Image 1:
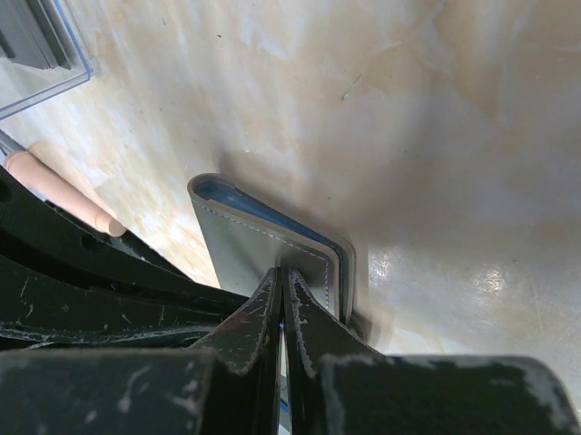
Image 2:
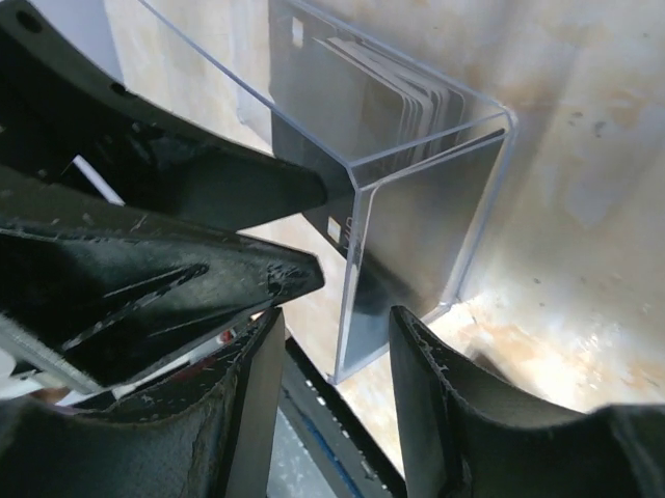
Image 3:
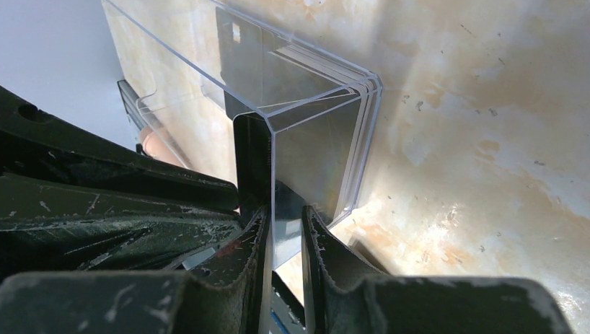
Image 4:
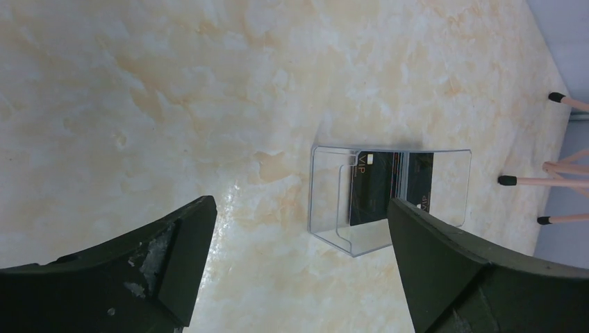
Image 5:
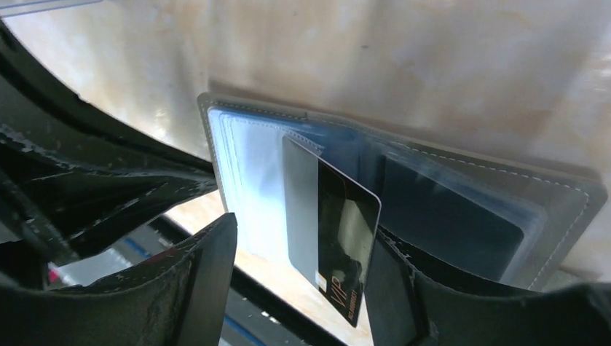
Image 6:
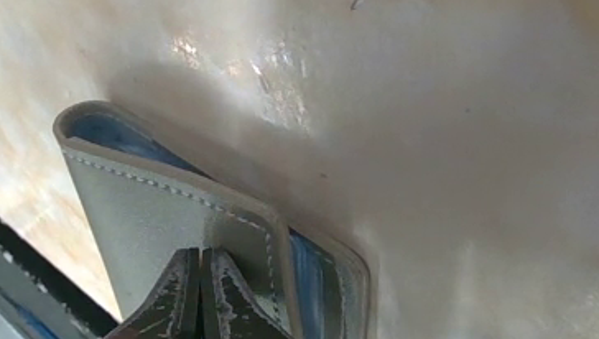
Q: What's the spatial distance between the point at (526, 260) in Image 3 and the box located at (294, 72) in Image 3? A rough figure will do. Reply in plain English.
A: That's roughly 138 mm.
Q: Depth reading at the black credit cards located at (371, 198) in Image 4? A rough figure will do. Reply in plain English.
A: 348 mm from the camera.
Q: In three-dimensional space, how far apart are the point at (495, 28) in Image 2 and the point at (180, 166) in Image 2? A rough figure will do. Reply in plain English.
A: Looks like 115 mm.
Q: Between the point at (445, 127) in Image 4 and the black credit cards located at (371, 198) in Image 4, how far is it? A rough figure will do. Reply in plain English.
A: 180 mm or so.
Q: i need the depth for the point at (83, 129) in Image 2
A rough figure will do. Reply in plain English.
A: Roughly 158 mm.
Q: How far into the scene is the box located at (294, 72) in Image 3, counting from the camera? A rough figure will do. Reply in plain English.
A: It's 175 mm away.
